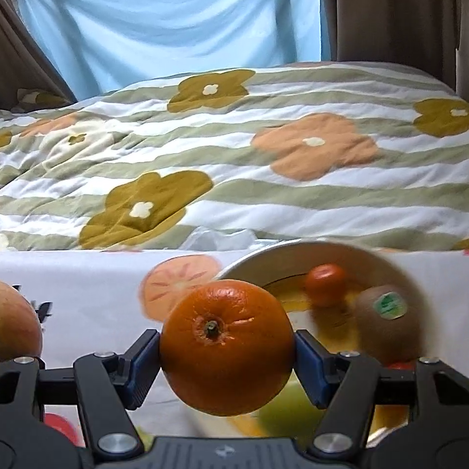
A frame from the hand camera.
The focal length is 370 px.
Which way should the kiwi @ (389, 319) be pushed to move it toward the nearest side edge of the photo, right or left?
Right
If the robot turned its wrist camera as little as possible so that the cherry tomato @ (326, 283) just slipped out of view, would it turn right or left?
Left
